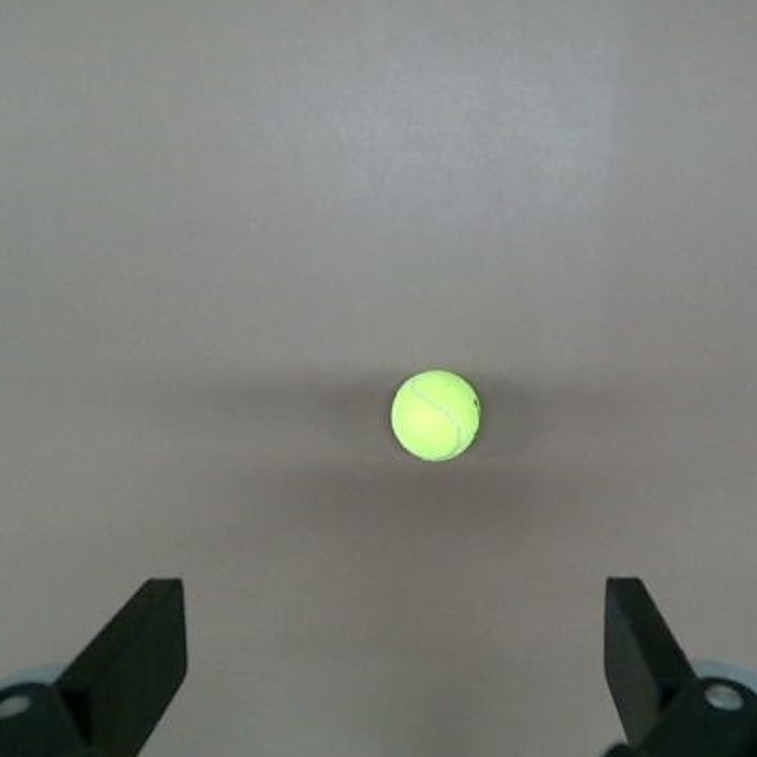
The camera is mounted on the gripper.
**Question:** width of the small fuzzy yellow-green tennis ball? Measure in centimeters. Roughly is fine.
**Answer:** 6

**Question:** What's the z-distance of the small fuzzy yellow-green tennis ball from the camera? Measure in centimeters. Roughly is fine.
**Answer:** 48

